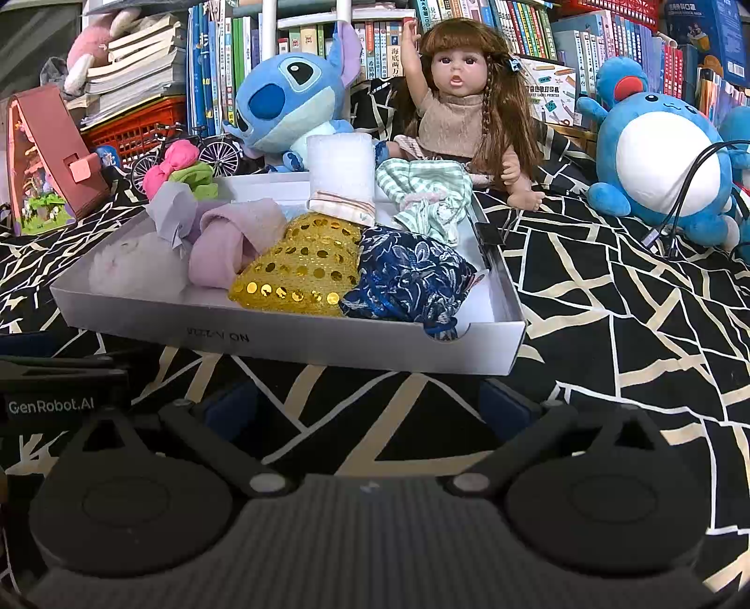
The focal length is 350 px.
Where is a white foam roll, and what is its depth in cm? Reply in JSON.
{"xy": [340, 159], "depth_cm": 22.1}
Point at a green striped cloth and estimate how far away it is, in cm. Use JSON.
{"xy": [431, 193], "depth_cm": 24.8}
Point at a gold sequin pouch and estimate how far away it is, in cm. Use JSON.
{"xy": [305, 273], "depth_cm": 18.4}
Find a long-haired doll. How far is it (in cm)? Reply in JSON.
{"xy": [467, 110], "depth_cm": 36.1}
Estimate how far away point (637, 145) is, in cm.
29.4
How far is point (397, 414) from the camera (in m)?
0.15
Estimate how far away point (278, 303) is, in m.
0.18
